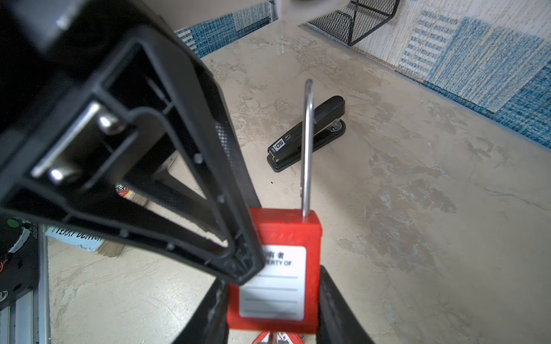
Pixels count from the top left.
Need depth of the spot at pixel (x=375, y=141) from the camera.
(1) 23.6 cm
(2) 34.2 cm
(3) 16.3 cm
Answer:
(2)
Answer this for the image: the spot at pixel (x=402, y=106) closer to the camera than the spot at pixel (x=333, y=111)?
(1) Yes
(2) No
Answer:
(2)
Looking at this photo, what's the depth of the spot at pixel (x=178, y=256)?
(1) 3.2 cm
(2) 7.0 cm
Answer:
(2)
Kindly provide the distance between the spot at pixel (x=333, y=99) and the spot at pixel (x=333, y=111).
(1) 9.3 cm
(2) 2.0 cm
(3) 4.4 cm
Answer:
(2)
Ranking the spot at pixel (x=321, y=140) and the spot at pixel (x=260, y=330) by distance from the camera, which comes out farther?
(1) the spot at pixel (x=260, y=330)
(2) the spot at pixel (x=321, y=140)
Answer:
(2)
